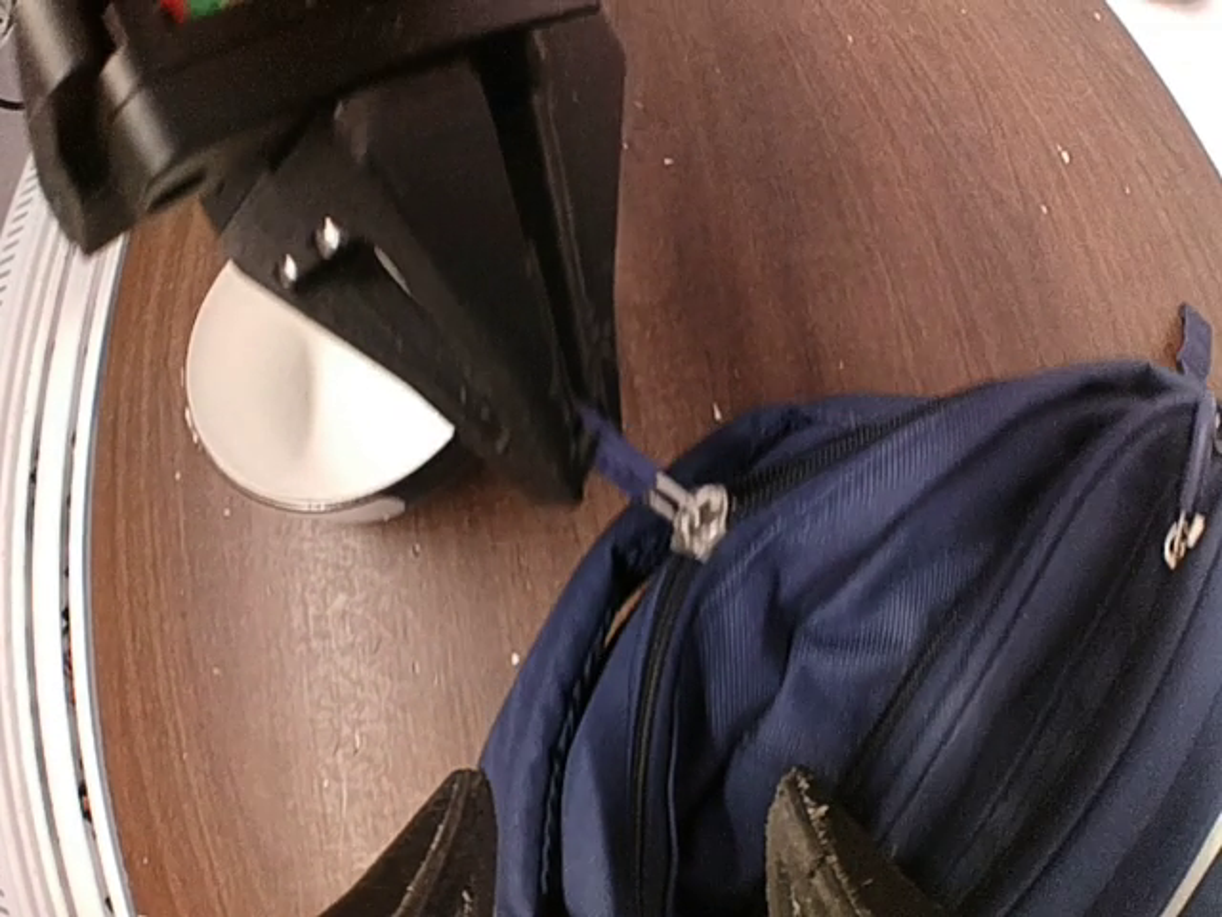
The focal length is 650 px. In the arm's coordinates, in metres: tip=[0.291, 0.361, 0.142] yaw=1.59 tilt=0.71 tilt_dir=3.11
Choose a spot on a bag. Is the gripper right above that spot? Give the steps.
Bag: at (944, 610)
Spot straight below the gripper: (626, 770)
Offset right in the picture ≈ 0.064 m
Offset up in the picture ≈ 0.029 m
Picture right, in the arm's axes = (cos(yaw), sin(yaw)) = (cos(1.59), sin(1.59)) = (-0.019, 1.000)
Picture up, in the arm's axes = (-sin(yaw), cos(yaw)) = (-1.000, -0.019)
Move = offset right × picture right + offset up × picture up = 0.064 × (-0.019, 1.000) + 0.029 × (-1.000, -0.019) = (-0.030, 0.063) m
New position = tip + move = (0.291, 0.361) + (-0.030, 0.063) = (0.261, 0.424) m
Distance to move = √((-0.030)² + 0.063²) = 0.070 m
Lined up (within 0.02 m)? 0.070 ≥ 0.02, so no
